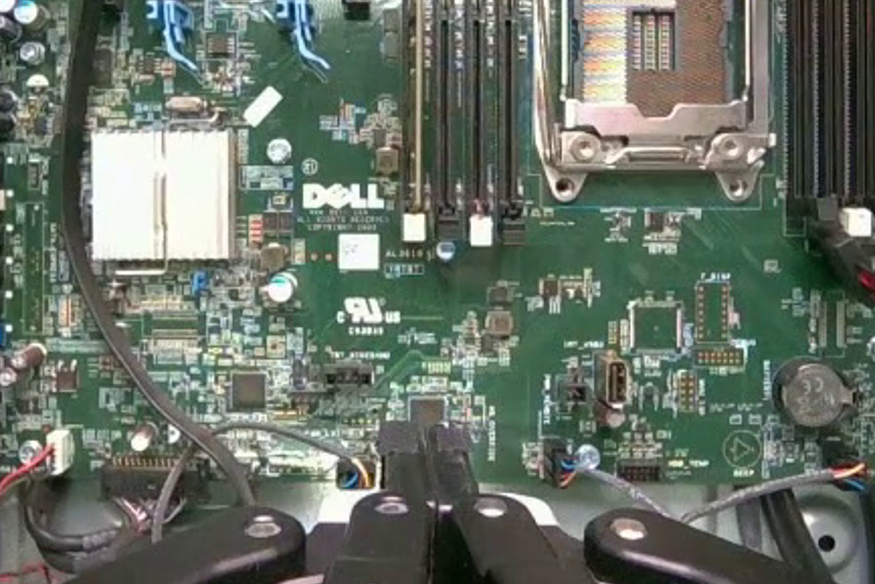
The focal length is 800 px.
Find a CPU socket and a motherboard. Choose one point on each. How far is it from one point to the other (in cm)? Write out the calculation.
CPU socket: pixel (649, 47), depth ≈ 25.9 cm
Motherboard: pixel (483, 116), depth ≈ 25.9 cm
Offset across the image ≈ 5.9 cm
Depth offset = 25.9 - 25.9 = 0.0 cm
Total distance = √(offset across the image² + depth offset²) = √(5.9² + 0.0²) = 5.9 cm
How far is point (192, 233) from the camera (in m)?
0.26
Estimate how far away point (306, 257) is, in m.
0.26
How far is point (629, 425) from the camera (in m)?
0.26
